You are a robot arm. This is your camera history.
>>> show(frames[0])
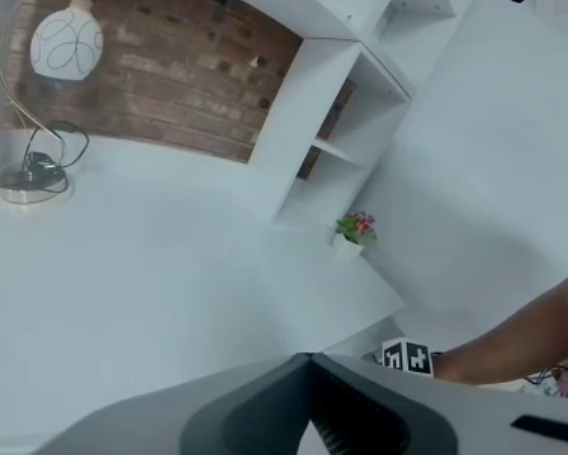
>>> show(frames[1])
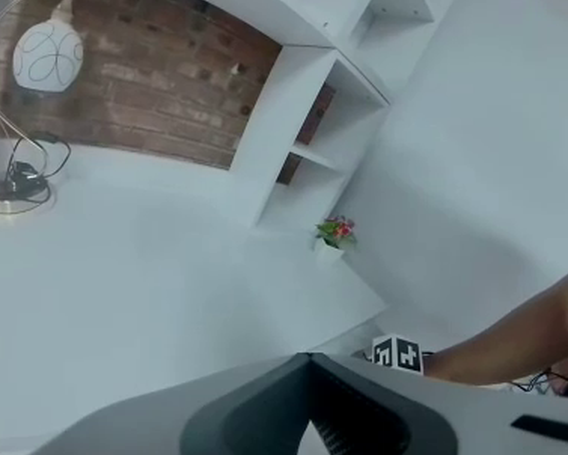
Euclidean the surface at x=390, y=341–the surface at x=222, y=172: 0.673 meters
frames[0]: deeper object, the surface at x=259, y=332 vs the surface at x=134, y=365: the surface at x=259, y=332
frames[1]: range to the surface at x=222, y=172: 0.737 meters
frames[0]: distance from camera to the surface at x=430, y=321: 0.677 meters
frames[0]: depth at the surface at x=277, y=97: 0.631 meters
